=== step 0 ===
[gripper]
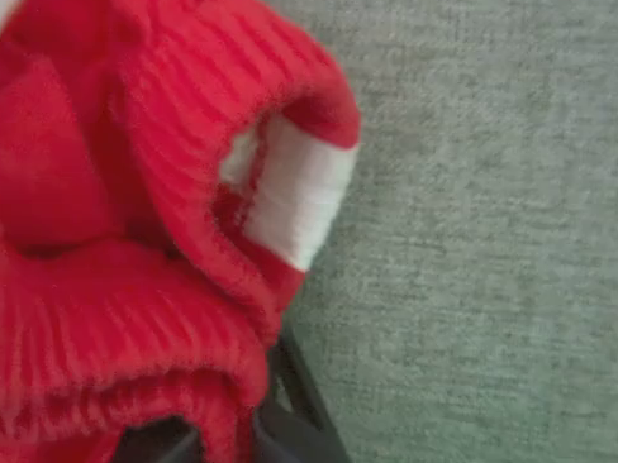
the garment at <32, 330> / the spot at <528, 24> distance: 8 cm
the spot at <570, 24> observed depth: 10 cm
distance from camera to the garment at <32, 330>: 6 cm
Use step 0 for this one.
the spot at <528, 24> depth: 10 cm
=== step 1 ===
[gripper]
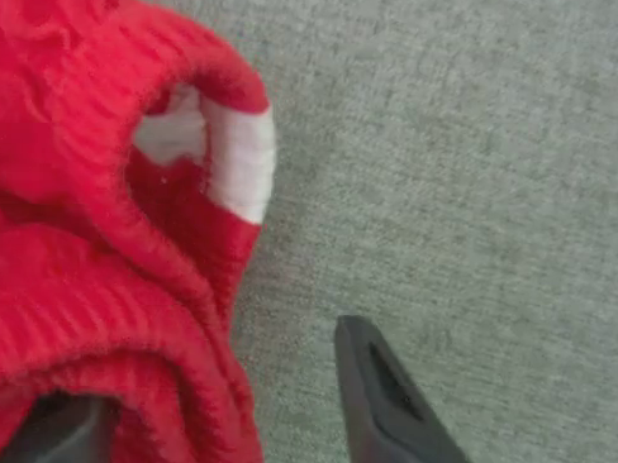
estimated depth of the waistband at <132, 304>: 8 cm
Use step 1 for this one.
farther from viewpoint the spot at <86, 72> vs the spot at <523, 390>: the spot at <523, 390>
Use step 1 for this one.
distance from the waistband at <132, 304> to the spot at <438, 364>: 7 cm
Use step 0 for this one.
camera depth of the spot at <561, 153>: 10 cm
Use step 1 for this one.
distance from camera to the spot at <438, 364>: 13 cm
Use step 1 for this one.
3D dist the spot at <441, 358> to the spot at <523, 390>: 2 cm
